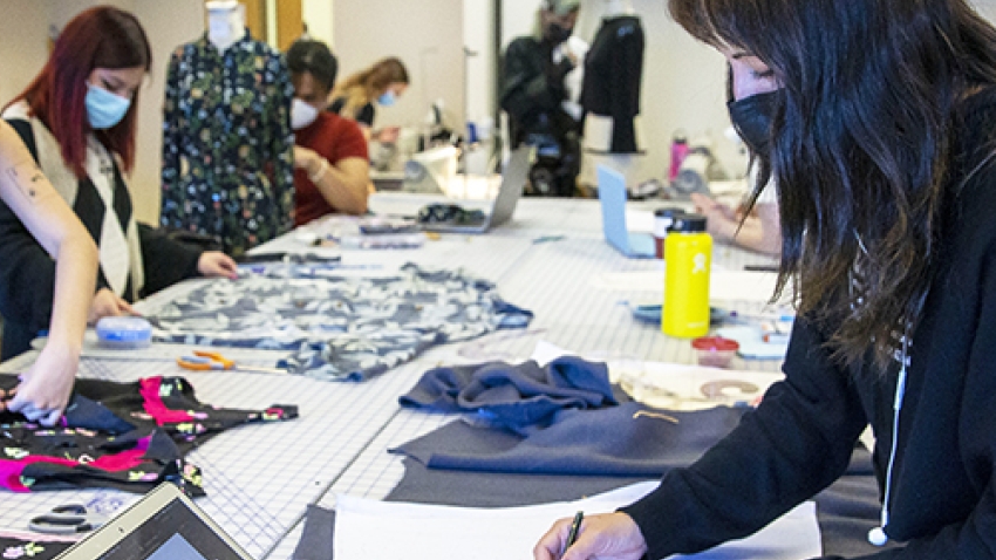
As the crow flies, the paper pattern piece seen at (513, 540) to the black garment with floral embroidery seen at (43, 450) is 0.6m.
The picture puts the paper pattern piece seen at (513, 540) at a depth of 1.6m.
